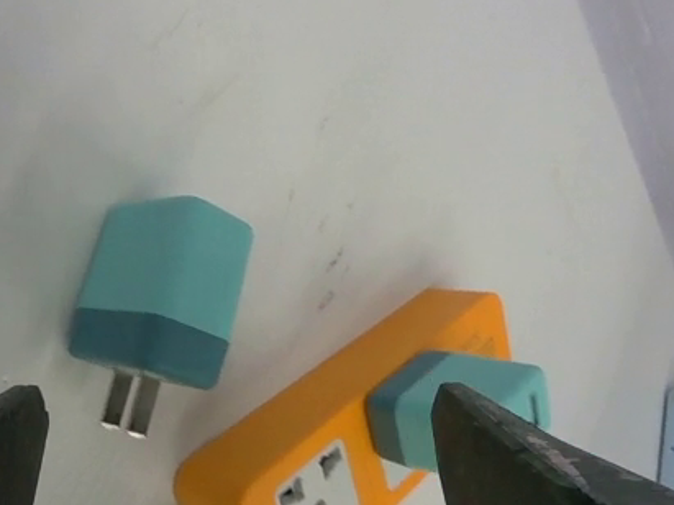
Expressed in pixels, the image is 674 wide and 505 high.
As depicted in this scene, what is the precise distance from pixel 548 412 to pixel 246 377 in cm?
10.0

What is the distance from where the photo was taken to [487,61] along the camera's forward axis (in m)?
0.36

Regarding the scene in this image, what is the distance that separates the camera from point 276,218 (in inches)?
9.85

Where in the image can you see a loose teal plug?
(161,294)

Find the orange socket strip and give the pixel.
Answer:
[345,448]

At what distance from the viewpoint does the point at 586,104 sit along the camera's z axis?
0.44 meters

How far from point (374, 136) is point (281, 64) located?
0.06 meters

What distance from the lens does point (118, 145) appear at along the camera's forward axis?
20.2 centimetres

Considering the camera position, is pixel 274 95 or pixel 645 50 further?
pixel 645 50

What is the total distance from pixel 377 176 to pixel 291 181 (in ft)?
0.17

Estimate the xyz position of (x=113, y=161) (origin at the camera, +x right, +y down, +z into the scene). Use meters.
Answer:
(-0.065, -0.026, 0.201)

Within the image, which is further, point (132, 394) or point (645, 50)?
point (645, 50)

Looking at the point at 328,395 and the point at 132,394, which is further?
the point at 328,395

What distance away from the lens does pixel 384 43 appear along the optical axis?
0.974ft

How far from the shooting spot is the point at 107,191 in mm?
199

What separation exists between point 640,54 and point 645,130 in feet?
0.19

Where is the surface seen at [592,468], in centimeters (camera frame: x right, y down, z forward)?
(3.5, 3.0, 10.0)

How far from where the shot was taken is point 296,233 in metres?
0.26

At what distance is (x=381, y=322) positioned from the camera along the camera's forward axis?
0.965ft
